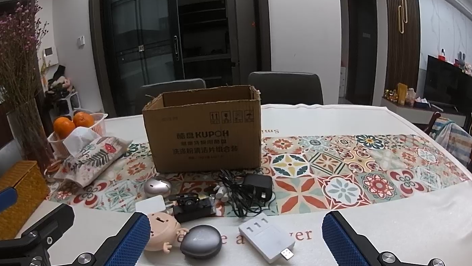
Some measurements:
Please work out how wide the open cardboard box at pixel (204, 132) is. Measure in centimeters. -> Around 22.5cm, I'd say.
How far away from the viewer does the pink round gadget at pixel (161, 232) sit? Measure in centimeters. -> Close to 26.0cm.
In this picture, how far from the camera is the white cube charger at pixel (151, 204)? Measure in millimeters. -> Around 331mm.
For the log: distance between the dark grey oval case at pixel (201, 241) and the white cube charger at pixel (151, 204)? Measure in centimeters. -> I'd say 12.6cm.
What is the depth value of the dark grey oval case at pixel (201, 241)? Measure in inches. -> Approximately 10.2in.
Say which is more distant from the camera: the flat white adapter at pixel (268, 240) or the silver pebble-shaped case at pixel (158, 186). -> The silver pebble-shaped case is the farther one.
